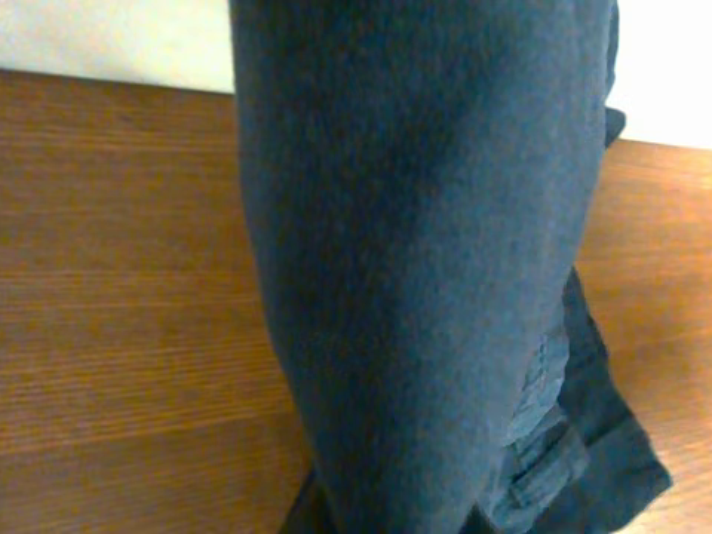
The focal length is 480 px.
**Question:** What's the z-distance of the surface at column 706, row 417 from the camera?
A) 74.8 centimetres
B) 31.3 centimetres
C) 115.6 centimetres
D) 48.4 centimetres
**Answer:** B

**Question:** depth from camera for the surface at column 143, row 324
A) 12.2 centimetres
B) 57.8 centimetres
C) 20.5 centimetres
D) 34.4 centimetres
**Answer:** C

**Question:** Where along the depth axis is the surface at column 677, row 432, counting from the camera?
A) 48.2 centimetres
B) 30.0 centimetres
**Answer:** B

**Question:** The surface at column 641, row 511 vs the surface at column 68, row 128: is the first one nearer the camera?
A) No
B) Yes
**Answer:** A

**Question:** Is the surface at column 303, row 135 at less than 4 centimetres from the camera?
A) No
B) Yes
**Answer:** A

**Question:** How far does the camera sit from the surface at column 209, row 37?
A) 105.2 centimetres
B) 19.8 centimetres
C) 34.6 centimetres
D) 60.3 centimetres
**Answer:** B

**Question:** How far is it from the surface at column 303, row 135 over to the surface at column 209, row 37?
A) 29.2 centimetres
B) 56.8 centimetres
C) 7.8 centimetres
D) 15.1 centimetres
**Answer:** D

